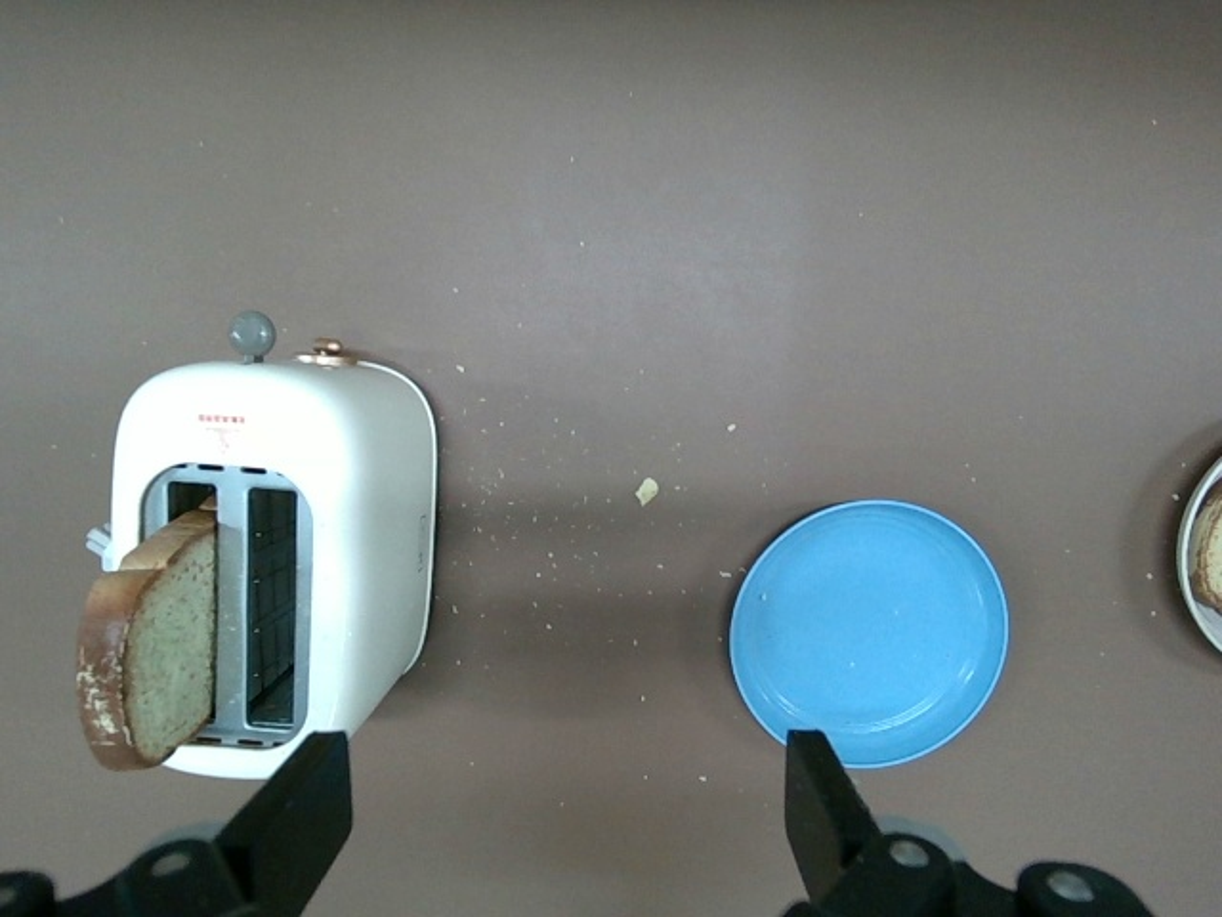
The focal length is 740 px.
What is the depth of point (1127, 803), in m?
0.561
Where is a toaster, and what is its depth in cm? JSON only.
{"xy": [312, 447], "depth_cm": 36.8}
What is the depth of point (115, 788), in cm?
56.4
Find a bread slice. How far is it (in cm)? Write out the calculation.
Position in the image: (146, 640)
Edges: (146, 541), (146, 767)
Apparent span = 767 − 541 = 226 px
Physical span ≈ 10.2 cm
Distance = focal length × physical span / apparent span = 740 × 10.2 / 226 = 33.4 cm
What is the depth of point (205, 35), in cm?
49.4
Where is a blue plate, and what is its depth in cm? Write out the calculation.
Position in the image: (871, 621)
Edges: (743, 583), (998, 679)
Apparent span = √((998 − 743)² + (679 − 583)²) = 272 px
Physical span ≈ 19.6 cm
Distance = focal length × physical span / apparent span = 740 × 19.6 / 272 = 53.3 cm
